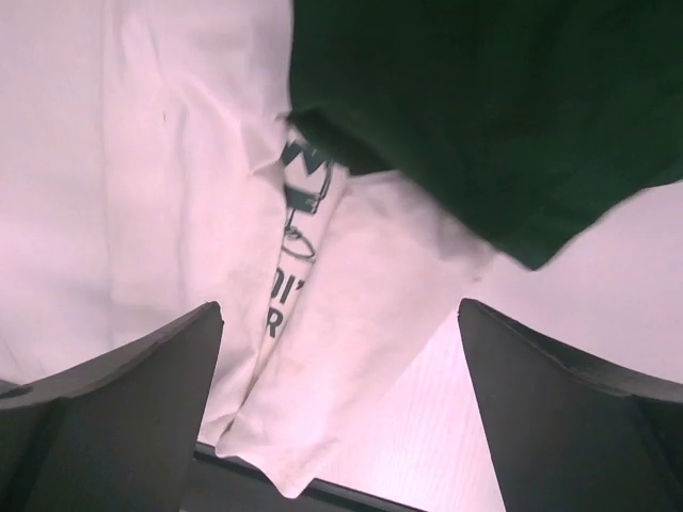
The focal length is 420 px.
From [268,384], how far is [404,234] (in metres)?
0.199

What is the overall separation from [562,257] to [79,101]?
0.319 meters

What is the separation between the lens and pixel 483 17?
0.177 m

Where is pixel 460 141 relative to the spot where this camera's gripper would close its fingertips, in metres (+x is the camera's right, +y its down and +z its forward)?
(0.058, -0.076, 0.052)

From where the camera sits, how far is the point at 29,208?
1.097 ft

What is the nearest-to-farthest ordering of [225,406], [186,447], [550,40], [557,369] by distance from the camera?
[557,369] < [186,447] < [550,40] < [225,406]

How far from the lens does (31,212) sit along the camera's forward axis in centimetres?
33.6

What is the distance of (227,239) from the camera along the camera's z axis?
0.288m

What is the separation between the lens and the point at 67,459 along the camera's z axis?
6.5cm

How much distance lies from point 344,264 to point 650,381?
8.09 inches

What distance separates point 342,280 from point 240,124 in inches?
4.62

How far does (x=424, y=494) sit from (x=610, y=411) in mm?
376

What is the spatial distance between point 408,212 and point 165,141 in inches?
6.42

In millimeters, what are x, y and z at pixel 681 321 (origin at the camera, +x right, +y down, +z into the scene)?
(189, 35, 228)

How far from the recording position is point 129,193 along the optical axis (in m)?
0.297

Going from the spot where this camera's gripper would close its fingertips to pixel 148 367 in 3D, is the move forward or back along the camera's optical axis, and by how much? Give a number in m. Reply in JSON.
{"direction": "back", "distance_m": 0.057}

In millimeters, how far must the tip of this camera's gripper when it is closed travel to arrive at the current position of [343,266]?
125

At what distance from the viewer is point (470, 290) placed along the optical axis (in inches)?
10.20

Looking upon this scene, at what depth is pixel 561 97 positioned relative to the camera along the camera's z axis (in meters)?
0.184

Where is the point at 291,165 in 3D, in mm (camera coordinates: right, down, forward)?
(-32, -57, 250)

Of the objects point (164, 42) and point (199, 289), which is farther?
point (199, 289)

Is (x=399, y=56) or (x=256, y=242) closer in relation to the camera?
(x=399, y=56)

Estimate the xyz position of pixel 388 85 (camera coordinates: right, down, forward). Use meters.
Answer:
(0.021, -0.083, 0.196)

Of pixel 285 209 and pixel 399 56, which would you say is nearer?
pixel 399 56

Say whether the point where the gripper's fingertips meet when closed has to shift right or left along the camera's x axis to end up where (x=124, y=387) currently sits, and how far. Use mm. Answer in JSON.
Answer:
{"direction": "left", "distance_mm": 43}

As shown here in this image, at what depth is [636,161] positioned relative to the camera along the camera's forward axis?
0.188m

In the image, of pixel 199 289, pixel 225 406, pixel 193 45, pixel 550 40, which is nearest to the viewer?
pixel 550 40
